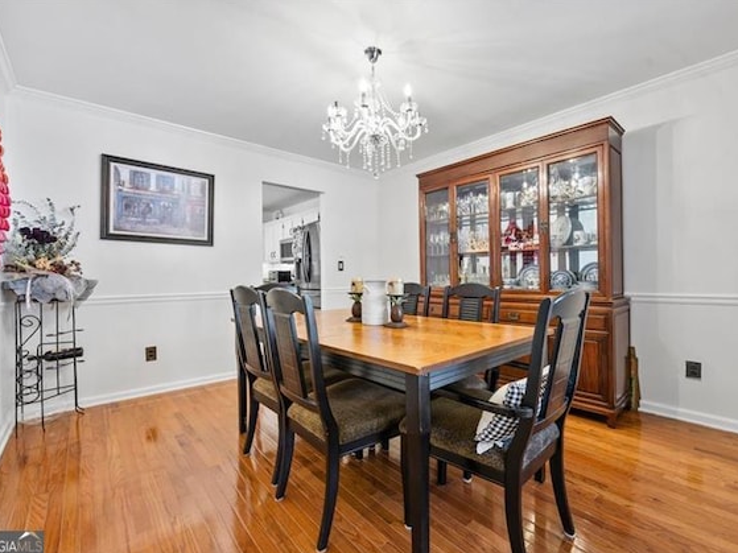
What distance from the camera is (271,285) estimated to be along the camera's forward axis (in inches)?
117

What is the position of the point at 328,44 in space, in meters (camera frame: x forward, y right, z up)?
(2.18, -0.23, 1.36)

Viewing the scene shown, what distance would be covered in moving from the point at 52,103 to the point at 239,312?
238 centimetres

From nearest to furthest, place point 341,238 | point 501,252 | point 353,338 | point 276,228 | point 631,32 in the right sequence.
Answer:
point 353,338
point 631,32
point 501,252
point 341,238
point 276,228

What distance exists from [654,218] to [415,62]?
2019 mm

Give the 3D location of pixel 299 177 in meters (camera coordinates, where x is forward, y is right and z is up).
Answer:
(4.25, -0.78, 1.12)

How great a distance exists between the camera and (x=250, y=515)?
5.36ft

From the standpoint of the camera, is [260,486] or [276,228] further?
[276,228]

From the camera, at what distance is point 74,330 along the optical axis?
2924 millimetres

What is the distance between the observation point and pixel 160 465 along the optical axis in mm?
2094

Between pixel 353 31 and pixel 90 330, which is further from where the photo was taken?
pixel 90 330

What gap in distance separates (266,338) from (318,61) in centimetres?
177

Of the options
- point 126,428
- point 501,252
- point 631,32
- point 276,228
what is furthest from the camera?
point 276,228

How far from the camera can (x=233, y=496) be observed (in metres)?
1.78

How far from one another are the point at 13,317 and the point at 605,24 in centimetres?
418

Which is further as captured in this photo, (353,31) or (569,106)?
(569,106)

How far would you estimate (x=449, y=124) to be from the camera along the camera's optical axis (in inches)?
132

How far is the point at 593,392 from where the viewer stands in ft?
8.22

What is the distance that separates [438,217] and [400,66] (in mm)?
1584

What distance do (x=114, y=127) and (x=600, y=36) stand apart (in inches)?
141

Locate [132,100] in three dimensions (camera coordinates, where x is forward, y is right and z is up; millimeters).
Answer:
(2933, -1806, 1348)

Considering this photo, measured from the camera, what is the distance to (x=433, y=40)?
2133mm

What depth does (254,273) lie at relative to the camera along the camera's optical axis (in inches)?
154
